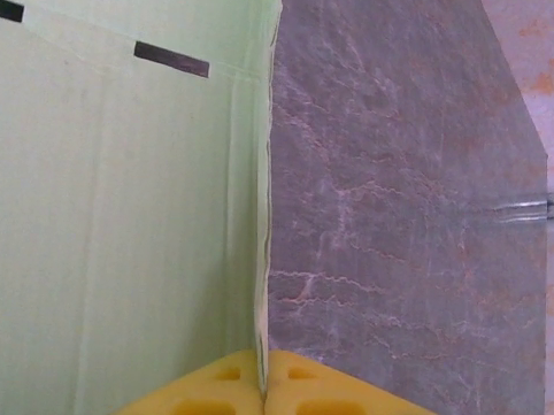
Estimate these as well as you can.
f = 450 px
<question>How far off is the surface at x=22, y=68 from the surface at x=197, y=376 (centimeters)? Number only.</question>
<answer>7.9</answer>
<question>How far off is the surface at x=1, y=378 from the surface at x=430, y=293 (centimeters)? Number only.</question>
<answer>22.5</answer>
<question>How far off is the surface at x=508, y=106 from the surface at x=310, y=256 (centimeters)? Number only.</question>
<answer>35.4</answer>
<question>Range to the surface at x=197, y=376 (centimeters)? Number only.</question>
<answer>7.9</answer>
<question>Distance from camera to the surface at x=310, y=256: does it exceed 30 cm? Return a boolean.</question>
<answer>false</answer>
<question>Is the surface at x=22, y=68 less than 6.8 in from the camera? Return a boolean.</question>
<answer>true</answer>
